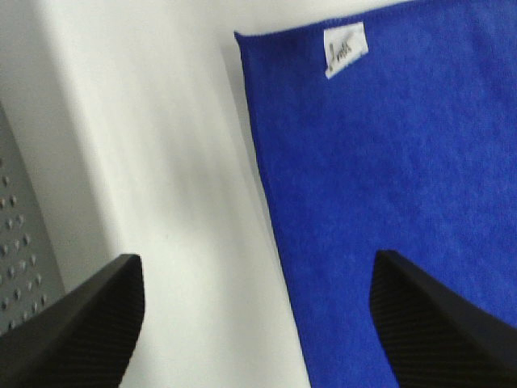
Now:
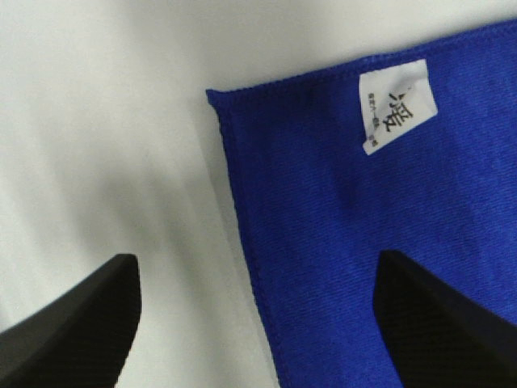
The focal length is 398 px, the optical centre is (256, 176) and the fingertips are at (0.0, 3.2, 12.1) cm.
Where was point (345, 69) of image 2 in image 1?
[315, 27]
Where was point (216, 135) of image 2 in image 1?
[238, 63]
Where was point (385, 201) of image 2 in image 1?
[341, 114]
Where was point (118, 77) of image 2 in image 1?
[180, 25]
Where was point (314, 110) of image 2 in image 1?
[296, 52]
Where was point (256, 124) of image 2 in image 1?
[262, 58]
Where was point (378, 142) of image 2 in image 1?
[333, 69]
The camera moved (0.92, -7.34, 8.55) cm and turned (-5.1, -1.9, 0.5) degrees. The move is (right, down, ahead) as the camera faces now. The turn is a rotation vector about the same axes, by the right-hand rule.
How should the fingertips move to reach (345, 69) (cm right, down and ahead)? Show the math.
Match in image 1: (315, 27)
Lens distortion: small
Corrected for the turn = (315, 27) rotated by (5.1, 1.9, -0.5) degrees = (330, -16)
Shift in y = -16 − 69 = -85 px
Pixels from centre = -16 − 176 = -192 px
Depth = (focal length × move down − pixels from centre × move ahead) ÷ shift = (398 × (-7.34) − (-192) × 8.55) ÷ (-85) = (-2921.32 − (-1641.6)) ÷ (-85) = -1279.72 ÷ (-85) = 15.1 cm
Right of the camera = (x − centre x) × depth ÷ focal length = (345 − 256) × 15.1 ÷ 398 = 3.4 cm
Down from the camera = (y − centre y) × depth ÷ focal length = (69 − 176) × 15.1 ÷ 398 = -4.1 cm
Offset = (right, down, depth) − fingertips = (3.4, -4.1, 15.1) − (0.0, 3.2, 12.1) = (3.4, -7.3, 3.0) cm
Between the fingers? no
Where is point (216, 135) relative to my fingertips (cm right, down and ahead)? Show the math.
Match in image 1: (238, 63)
Lens distortion: small
Corrected for the turn = (238, 63) rotated by (5.1, 1.9, -0.5) degrees = (250, 24)
Shift in y = 24 − 135 = -111 px
Pixels from centre = 24 − 176 = -152 px
Depth = (focal length × move down − pixels from centre × move ahead) ÷ shift = (398 × (-7.34) − (-152) × 8.55) ÷ (-111) = (-2921.32 − (-1299.6)) ÷ (-111) = -1621.72 ÷ (-111) = 14.6 cm
Right of the camera = (x − centre x) × depth ÷ focal length = (216 − 256) × 14.6 ÷ 398 = -1.5 cm
Down from the camera = (y − centre y) × depth ÷ focal length = (135 − 176) × 14.6 ÷ 398 = -1.5 cm
Offset = (right, down, depth) − fingertips = (-1.5, -1.5, 14.6) − (0.0, 3.2, 12.1) = (-1.5, -4.7, 2.5) cm
Between the fingers? no
